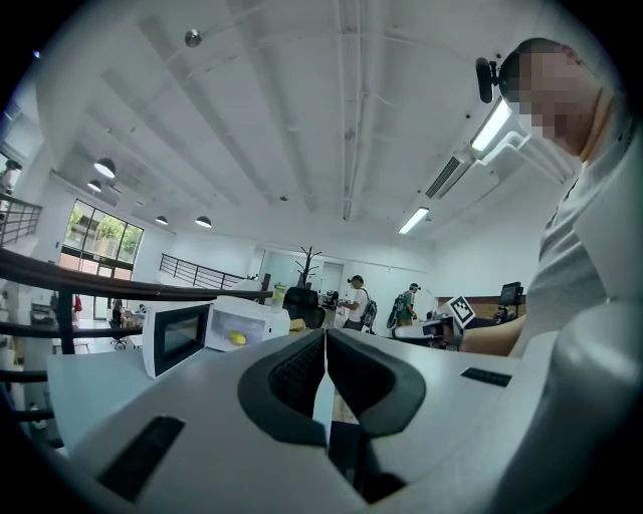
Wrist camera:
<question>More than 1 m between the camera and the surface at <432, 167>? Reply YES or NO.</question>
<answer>YES</answer>
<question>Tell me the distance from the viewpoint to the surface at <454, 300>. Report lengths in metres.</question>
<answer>About 0.266 m</answer>
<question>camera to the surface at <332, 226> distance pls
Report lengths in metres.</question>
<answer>About 4.678 m</answer>
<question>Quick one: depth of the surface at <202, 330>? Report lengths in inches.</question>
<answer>About 22.6 in</answer>
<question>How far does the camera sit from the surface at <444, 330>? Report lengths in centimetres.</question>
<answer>About 25.0 cm</answer>
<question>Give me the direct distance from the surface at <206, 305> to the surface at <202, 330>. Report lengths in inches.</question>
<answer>About 5.3 in</answer>
